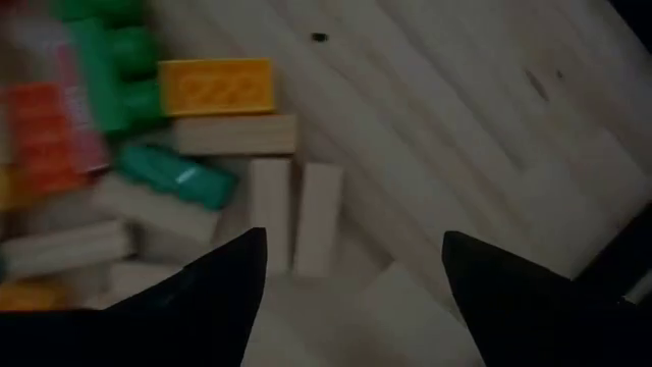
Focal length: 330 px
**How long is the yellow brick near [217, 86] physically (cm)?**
close to 6.5 cm

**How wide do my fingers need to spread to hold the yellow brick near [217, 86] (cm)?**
I'd put it at 3.3 cm.

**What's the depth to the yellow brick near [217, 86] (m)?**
That's 0.192 m.

